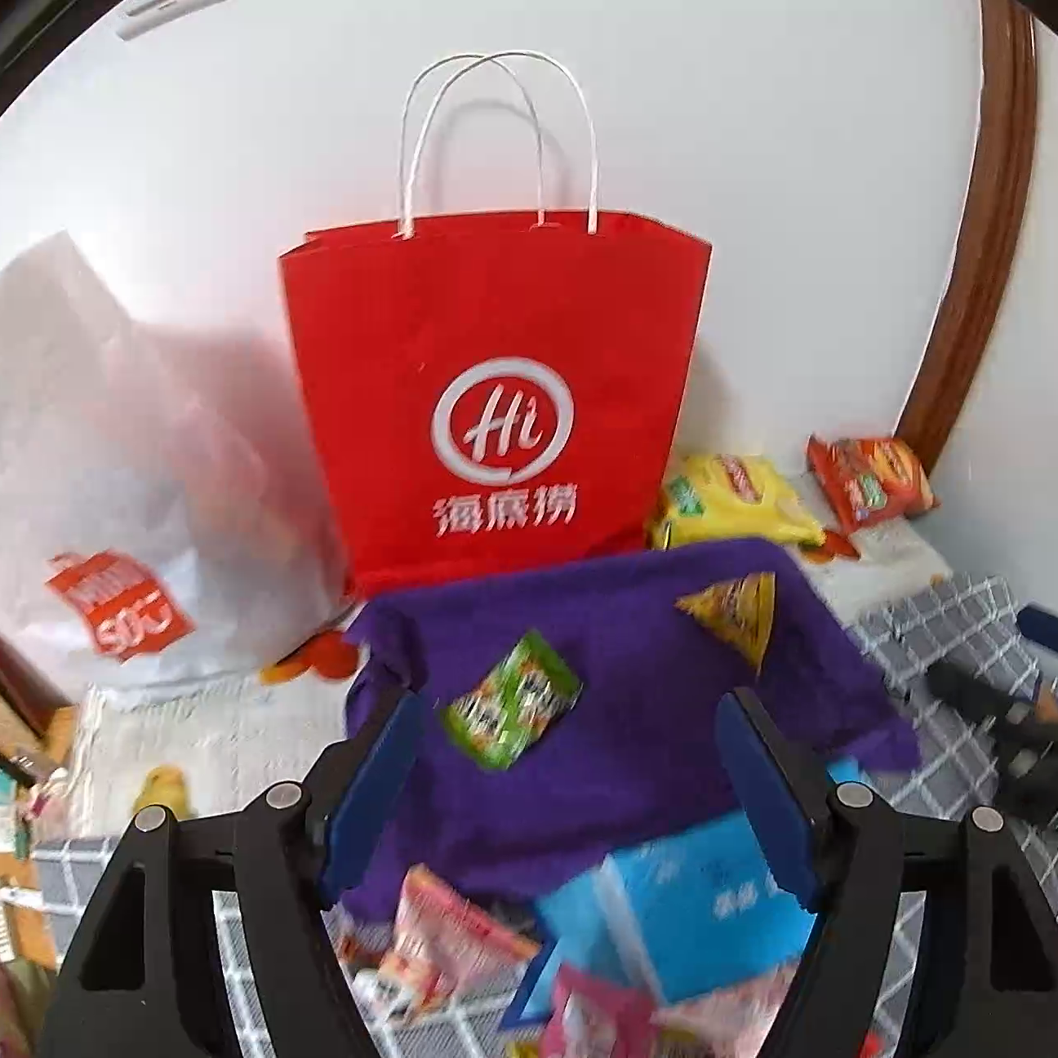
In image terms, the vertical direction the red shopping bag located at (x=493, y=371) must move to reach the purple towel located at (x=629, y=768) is down.
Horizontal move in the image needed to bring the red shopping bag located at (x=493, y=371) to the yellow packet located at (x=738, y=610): right.
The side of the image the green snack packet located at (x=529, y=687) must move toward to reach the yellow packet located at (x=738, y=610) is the right.
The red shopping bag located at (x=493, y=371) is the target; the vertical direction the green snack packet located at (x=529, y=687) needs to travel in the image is up.
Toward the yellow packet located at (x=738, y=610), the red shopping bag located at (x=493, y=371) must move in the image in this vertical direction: down.
